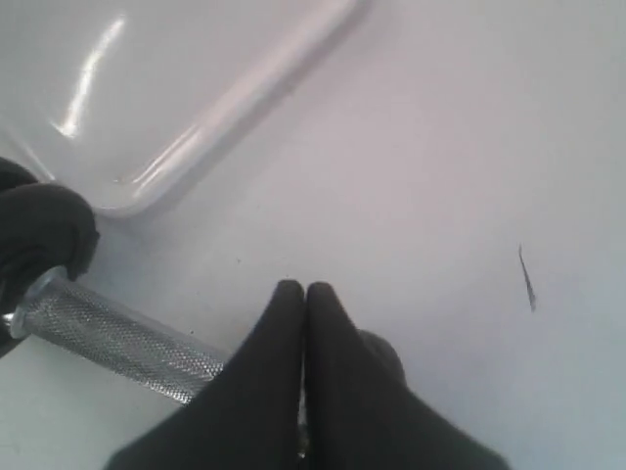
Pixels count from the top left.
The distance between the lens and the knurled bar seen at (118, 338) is 20.1 cm.
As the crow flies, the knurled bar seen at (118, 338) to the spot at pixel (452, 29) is 23.2 cm.
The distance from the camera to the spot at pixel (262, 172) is 25.9 cm.
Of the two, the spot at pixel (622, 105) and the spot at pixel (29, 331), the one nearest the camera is the spot at pixel (29, 331).
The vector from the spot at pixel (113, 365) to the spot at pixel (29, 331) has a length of 3.6 cm.
